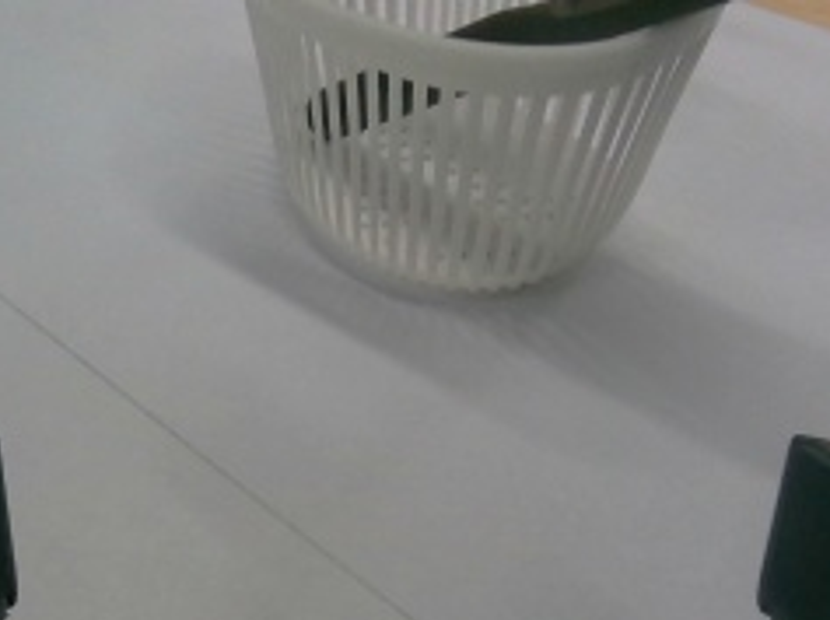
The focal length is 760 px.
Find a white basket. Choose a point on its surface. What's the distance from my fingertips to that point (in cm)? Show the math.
Where the fingertips would meet: pixel (374, 464), depth ≈ 11.2 cm
White basket: pixel (460, 194), depth ≈ 21.0 cm
Forward = object depth - fingertip depth = 21.0 - 11.2 = 9.8 cm
Right of the fingertips ≈ 3.2 cm
Down from the fingertips ≈ -6.9 cm
Distance = √(forward² + right² + down²) = √(9.8² + 3.2² + (-6.9)²) = 12.4 cm
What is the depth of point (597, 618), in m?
0.198
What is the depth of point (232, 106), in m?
0.314
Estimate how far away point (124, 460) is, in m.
0.234
